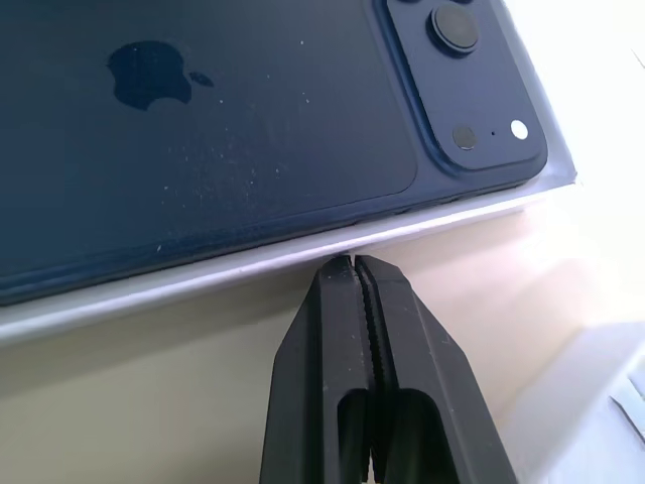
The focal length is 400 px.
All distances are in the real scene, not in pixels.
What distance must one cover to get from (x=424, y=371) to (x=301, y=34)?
0.086 metres

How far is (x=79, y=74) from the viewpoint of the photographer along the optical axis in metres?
0.079

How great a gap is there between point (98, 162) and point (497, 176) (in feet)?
0.335

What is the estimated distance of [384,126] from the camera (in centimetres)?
10.2

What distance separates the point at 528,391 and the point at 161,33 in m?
0.143

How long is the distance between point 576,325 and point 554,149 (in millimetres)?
63

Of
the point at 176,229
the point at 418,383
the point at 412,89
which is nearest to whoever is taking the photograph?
the point at 418,383

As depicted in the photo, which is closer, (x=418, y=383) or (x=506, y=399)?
(x=418, y=383)

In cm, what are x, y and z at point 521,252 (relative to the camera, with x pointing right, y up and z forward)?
(7.4, -0.4, 14.3)

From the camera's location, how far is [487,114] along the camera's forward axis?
0.386ft

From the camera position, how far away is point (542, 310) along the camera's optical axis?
0.452 feet

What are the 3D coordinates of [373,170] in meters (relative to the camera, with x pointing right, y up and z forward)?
(0.014, 0.017, 0.096)

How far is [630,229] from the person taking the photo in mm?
174

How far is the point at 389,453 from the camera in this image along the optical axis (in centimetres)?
6.1

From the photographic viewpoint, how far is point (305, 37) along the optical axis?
102mm

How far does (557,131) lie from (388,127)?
0.077m

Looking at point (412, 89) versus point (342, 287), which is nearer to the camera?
point (342, 287)

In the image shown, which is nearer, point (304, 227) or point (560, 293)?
point (304, 227)

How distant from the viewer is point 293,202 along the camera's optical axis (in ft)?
0.282

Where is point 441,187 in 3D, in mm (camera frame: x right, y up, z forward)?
(33, 15, 105)

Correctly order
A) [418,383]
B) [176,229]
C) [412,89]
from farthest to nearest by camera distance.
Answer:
[412,89] → [176,229] → [418,383]

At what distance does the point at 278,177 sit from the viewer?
86 mm
